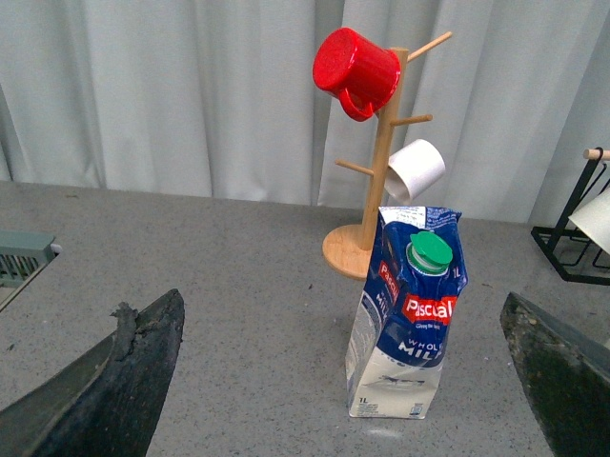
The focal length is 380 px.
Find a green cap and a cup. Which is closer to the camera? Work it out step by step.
Green cap: at (429, 251), depth ≈ 26.9 cm
Cup: at (416, 167), depth ≈ 50.5 cm
Compare the depths: 26.9 < 50.5
Answer: green cap
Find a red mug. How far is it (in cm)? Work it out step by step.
Location: (358, 71)
Edge pixels: (325, 40), (388, 100)
Apparent size = √((388 - 325)² + (100 - 40)²) = 87 px
Physical size ≈ 9.4 cm
Depth = focal length × physical size / apparent size = 380 × 9.4 / 87 = 41.1 cm
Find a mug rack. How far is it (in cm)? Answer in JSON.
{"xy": [547, 237], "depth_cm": 65.3}
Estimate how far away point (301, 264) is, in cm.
56.7
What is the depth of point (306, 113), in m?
0.62
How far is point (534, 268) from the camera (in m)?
0.59
